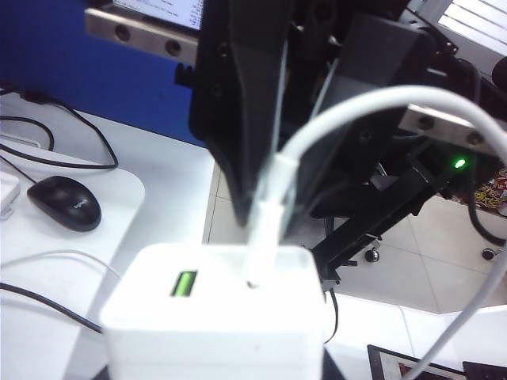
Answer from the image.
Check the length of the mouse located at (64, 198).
10.5 centimetres
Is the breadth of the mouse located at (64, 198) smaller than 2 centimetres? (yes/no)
no
